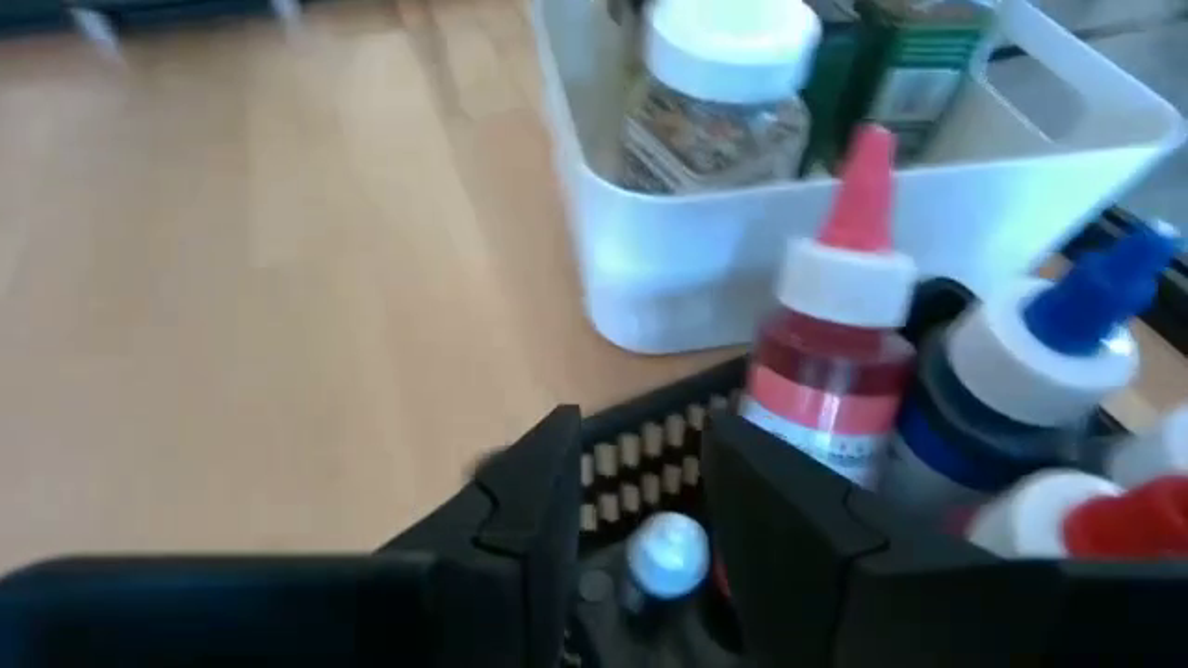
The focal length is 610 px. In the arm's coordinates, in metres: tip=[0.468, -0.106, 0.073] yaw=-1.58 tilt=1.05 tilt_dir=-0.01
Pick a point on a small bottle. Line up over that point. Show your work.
Small bottle: at (663, 553)
Going straight down, the gripper lands at: (631, 540)
Offset right in the picture: about 0.007 m
Offset up in the picture: about -0.005 m
Picture right, in the arm's axes = (cos(yaw), sin(yaw)) = (cos(-1.58), sin(-1.58)) = (-0.009, -1.000)
Picture up, in the arm's axes = (-sin(yaw), cos(yaw)) = (1.000, -0.009)
Move = offset right * picture right + offset up * picture up = 0.007 * (-0.009, -1.000) + (-0.005) * (1.000, -0.009) = (-0.005, -0.007) m
Goal = tip + move = (0.468, -0.106) + (-0.005, -0.007) = (0.463, -0.113) m
Distance to move = sqrt((-0.005)^2 + (-0.007)^2) = 0.009 m
Lined up to begin with (within 0.02 m)? 0.009 < 0.02, so yes
